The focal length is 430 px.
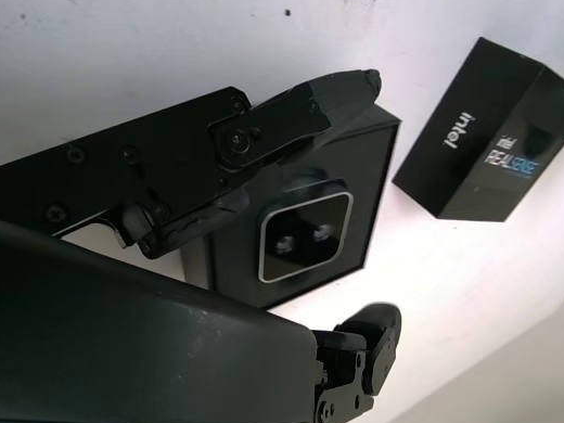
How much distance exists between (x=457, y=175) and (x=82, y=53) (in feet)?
0.60

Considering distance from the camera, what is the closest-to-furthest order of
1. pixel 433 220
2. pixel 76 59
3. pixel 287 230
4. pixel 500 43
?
pixel 76 59 < pixel 287 230 < pixel 500 43 < pixel 433 220

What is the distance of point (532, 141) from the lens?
23.2 cm

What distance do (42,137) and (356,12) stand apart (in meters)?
0.12

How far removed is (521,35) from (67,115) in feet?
0.75

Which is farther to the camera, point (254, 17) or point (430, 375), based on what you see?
point (430, 375)

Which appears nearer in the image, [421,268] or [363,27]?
[363,27]

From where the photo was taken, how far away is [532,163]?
24.9cm

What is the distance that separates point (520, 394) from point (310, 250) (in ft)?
2.19

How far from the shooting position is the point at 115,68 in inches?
5.27

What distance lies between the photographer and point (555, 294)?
2.188 feet

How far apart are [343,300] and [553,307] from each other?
603mm

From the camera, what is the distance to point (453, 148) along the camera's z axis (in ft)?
0.74

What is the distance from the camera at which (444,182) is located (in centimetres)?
23.0

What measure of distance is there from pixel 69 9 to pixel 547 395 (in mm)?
810

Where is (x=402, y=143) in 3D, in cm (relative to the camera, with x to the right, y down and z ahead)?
(6.6, -3.7, 23.5)

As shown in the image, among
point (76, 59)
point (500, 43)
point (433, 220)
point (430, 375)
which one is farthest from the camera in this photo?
point (430, 375)

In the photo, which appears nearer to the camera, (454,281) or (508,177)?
(508,177)

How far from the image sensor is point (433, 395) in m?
0.64

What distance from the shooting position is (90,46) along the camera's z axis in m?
0.13

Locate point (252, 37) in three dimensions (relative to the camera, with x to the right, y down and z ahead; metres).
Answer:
(-0.011, -0.061, 0.152)

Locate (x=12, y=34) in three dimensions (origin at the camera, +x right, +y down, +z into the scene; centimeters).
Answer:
(-7.3, -4.8, 11.6)

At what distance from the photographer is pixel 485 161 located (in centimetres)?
21.9
